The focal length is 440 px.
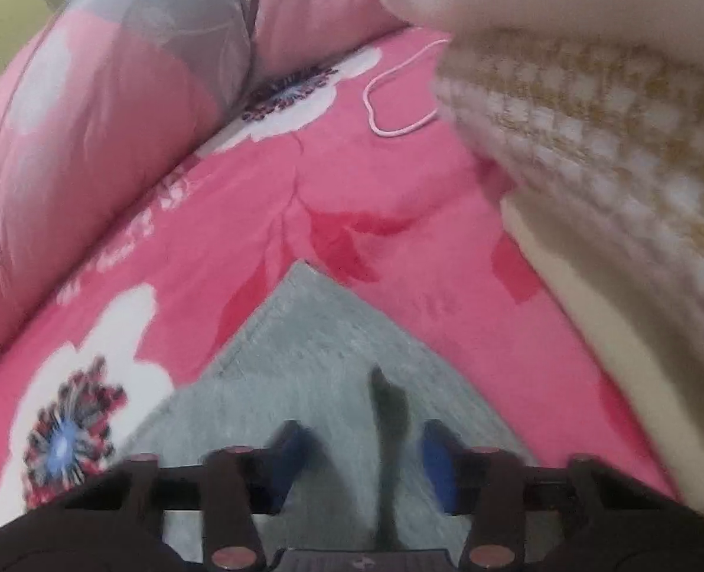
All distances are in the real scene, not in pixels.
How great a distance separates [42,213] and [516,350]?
0.427m

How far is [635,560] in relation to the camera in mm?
47

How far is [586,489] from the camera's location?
0.069m

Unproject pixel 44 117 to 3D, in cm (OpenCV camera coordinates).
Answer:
(-29.1, -16.8, 32.2)

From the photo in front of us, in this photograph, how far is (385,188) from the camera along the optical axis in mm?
273

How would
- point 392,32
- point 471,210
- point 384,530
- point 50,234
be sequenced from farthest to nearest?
1. point 392,32
2. point 50,234
3. point 471,210
4. point 384,530

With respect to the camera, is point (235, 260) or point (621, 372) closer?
point (621, 372)

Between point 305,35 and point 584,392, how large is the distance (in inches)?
17.68

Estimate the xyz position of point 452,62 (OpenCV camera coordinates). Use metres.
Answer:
(0.040, -0.094, 0.163)

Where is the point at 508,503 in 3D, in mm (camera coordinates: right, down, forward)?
(29, 39, 70)

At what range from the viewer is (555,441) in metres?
0.138

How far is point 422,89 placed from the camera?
342 millimetres

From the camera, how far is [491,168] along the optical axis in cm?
24.4

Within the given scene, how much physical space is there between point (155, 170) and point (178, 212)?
8.6 cm

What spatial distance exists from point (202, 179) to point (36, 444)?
28.0 centimetres

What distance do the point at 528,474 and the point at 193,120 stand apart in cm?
44.9

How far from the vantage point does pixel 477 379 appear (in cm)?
16.8

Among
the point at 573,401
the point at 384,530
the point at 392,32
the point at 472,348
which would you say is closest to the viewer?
the point at 384,530

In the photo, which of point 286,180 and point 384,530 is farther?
point 286,180

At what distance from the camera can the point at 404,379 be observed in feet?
0.504

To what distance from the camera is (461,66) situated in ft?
0.511

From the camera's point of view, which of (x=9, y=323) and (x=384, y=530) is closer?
(x=384, y=530)

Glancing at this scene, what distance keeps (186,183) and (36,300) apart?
215mm
